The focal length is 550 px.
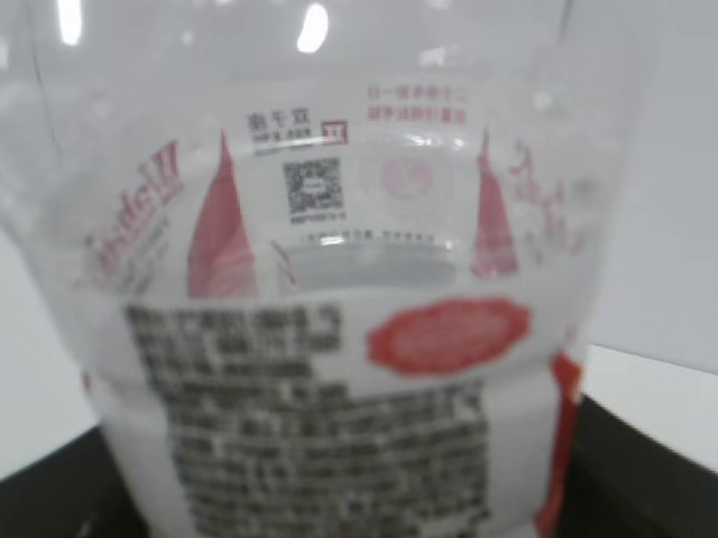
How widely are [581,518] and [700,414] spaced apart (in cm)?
33.0

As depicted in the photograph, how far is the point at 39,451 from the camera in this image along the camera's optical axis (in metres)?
0.303

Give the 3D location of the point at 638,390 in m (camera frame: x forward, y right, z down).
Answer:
(0.349, 0.174, 0.090)

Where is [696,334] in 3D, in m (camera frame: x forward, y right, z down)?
(0.359, 0.216, 0.056)

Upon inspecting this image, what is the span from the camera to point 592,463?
69mm

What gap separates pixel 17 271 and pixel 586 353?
0.438 m

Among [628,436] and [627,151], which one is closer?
[628,436]

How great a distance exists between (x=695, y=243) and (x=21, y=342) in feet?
1.433

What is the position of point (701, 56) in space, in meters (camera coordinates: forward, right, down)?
(0.281, 0.173, -0.097)

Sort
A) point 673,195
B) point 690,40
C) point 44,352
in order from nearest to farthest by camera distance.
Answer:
1. point 690,40
2. point 673,195
3. point 44,352

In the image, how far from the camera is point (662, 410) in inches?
13.18

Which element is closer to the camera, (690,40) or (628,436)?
(628,436)

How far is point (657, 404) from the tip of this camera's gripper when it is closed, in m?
0.294

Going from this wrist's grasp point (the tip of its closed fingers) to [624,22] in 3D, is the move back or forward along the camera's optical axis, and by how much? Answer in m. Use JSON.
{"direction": "forward", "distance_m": 0.162}

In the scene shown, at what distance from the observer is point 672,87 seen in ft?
0.963

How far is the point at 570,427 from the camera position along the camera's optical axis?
79 millimetres

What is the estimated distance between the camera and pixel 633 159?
0.319 m

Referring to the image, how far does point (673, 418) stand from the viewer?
0.330 meters

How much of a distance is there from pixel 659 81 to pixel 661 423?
196mm

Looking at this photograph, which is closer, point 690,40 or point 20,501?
point 20,501

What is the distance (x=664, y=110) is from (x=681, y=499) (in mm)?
290

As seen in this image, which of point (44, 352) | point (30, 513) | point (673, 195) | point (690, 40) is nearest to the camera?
point (30, 513)

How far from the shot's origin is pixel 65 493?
6.5cm

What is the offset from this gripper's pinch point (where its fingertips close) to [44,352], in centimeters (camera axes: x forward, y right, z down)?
(24.9, -21.0, 4.4)

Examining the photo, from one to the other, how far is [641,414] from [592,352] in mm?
54

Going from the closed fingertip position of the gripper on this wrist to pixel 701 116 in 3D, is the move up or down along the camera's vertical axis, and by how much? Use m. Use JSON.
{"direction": "up", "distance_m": 0.096}

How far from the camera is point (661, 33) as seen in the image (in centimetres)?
28.3
